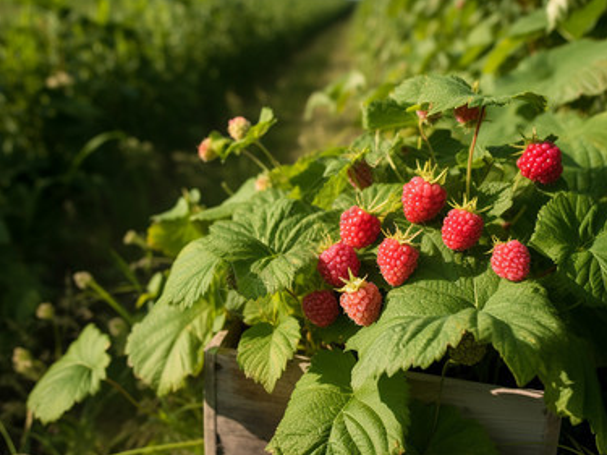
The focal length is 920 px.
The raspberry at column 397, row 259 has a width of 2 cm.
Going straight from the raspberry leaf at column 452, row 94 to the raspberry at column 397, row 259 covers 8 cm.
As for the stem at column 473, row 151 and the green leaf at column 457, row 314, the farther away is the stem.
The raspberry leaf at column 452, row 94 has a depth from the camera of 42 cm.
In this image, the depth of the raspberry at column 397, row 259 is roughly 42 cm.
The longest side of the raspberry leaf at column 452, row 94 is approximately 7 cm.
